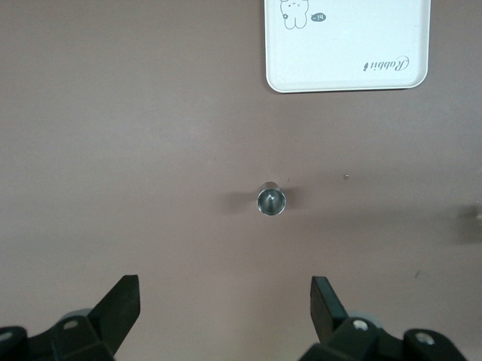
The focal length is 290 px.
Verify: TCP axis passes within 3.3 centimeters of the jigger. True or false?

false

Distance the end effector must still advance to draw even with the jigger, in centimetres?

approx. 36.9 centimeters

